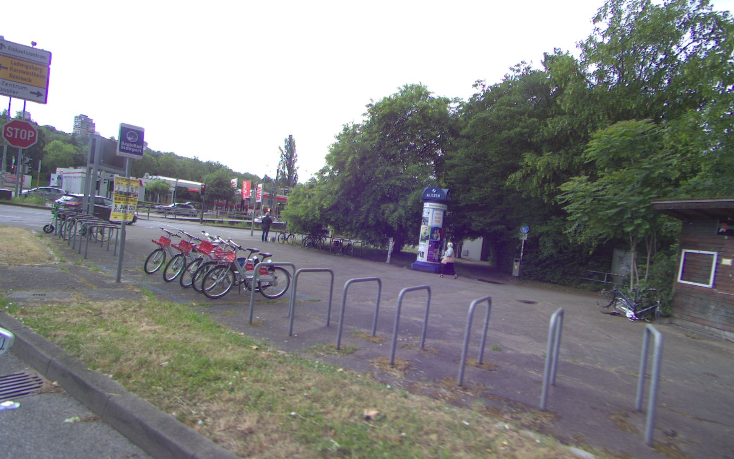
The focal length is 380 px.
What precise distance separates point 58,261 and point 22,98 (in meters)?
7.18

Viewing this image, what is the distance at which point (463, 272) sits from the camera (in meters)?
21.4

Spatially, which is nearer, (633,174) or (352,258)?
(633,174)

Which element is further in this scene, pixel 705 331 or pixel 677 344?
pixel 705 331

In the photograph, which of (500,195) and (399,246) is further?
(399,246)

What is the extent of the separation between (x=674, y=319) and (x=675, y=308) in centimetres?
26

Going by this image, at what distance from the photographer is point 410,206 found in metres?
20.5

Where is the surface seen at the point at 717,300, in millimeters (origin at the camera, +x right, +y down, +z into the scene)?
(7601, 1270, 8211)

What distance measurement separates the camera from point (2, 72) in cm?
1225

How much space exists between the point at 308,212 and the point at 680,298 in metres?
16.7

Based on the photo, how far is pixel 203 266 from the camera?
7320 mm

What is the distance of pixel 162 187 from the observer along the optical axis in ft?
178

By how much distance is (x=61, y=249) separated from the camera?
10.9 m

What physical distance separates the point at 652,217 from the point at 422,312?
643 centimetres

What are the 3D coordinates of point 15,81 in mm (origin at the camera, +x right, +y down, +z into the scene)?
(-11616, -5000, 12413)

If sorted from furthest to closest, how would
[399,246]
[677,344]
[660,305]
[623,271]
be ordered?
[399,246], [623,271], [660,305], [677,344]

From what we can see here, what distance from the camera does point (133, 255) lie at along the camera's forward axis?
11.7 meters

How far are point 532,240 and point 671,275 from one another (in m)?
9.95

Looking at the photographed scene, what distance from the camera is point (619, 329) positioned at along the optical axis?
322 inches

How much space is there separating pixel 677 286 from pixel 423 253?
35.5ft

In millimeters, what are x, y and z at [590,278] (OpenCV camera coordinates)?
(11075, 1852, 18877)

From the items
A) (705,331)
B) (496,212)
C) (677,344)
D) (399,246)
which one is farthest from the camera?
(399,246)

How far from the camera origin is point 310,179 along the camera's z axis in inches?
1067
